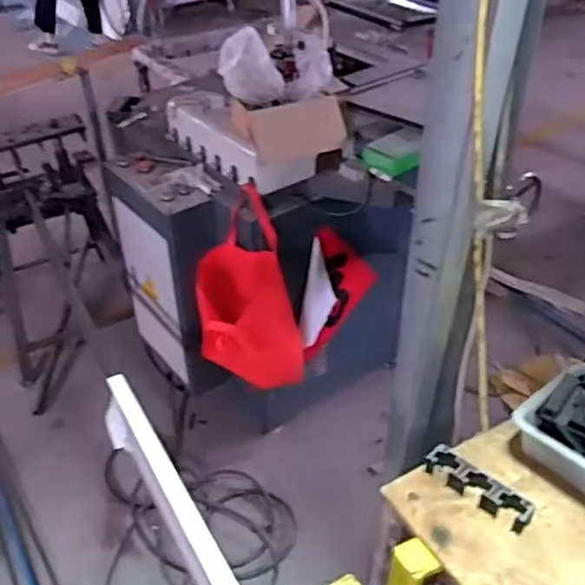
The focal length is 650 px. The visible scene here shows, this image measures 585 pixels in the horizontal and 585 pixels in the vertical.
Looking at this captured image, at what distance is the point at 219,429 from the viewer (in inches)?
82.57

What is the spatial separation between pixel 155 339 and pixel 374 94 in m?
1.03

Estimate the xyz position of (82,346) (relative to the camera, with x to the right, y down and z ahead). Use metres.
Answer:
(-0.748, 0.193, 2.270)

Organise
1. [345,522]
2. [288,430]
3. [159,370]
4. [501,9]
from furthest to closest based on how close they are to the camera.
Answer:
[159,370] > [288,430] > [345,522] > [501,9]

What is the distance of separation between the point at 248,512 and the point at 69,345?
906 mm

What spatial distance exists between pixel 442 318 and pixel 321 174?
73.1 cm

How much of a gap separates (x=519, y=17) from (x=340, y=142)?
2.837 ft

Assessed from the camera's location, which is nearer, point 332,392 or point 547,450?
point 547,450

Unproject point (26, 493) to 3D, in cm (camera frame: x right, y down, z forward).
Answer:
(-83.7, 63.1, 199.3)

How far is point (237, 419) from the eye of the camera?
2064 mm

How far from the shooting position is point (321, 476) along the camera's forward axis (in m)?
1.90

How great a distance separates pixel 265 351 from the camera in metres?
1.60

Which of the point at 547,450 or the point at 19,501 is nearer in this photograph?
the point at 547,450

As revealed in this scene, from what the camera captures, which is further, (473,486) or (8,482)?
(8,482)

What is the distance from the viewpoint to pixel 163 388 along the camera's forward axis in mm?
2193

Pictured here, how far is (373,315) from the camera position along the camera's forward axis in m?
1.84

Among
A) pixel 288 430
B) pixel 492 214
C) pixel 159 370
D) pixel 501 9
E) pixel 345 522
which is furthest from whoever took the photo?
pixel 159 370

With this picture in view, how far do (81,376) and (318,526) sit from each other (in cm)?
96.7

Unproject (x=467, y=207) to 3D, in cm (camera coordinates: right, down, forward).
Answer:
(21.0, -10.3, 80.9)

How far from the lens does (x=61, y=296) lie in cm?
229.4

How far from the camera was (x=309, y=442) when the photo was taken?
1.96m

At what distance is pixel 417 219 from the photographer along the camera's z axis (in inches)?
36.14

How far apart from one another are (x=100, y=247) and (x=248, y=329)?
136.3cm
